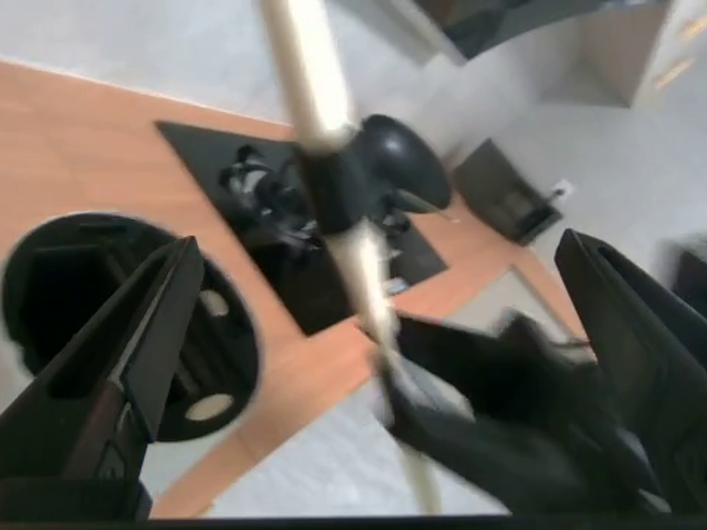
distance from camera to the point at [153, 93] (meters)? 0.795 m
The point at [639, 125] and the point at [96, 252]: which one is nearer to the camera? the point at [96, 252]
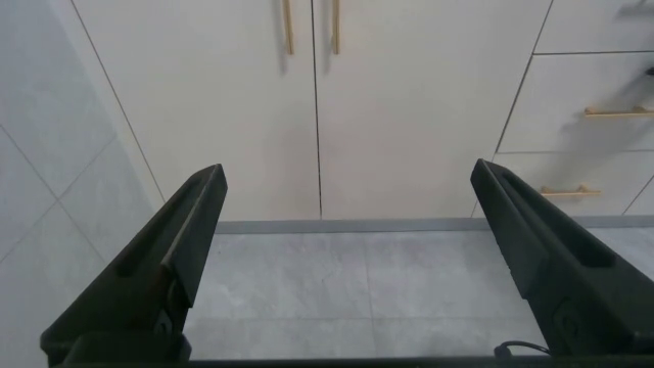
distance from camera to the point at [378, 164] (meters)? 0.790 m
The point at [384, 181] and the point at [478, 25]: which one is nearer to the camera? the point at [478, 25]
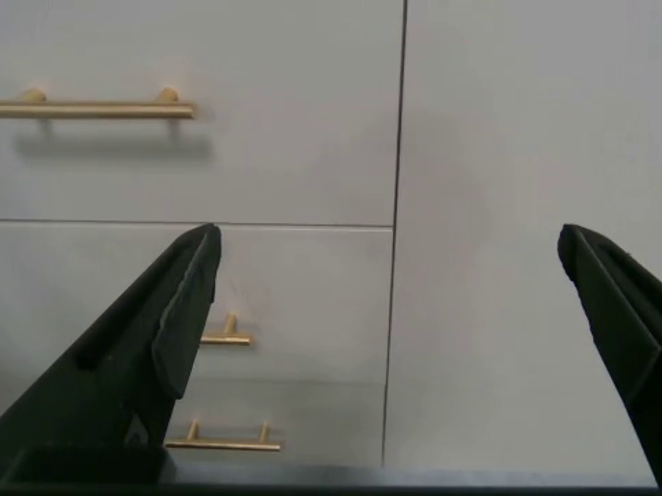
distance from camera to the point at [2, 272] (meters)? 0.437 m
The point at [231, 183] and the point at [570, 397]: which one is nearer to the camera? the point at [231, 183]
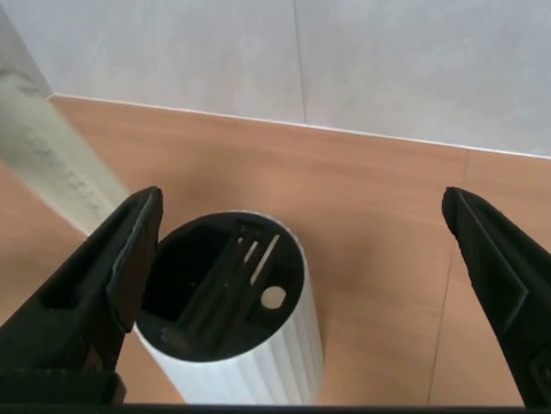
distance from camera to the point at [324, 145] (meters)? 0.762 m
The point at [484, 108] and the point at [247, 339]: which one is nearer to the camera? the point at [247, 339]
